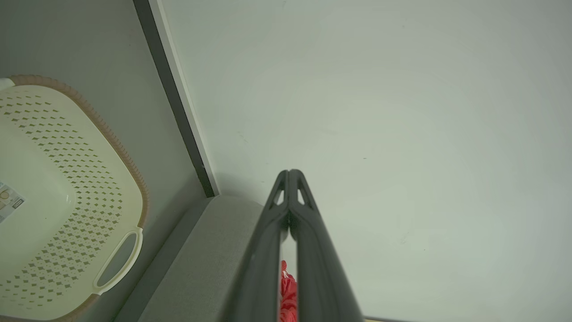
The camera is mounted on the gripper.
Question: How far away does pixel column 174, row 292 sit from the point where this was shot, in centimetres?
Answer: Depth: 49 cm.

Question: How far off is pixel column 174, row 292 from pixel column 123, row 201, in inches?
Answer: It comes to 10 in.

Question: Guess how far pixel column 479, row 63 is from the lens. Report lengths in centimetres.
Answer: Somewhere near 38 cm.

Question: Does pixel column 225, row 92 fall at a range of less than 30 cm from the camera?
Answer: no

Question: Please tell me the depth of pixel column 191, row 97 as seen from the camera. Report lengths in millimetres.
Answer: It's roughly 583 mm from the lens.

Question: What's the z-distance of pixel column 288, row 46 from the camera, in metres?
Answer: Roughly 0.45 m.

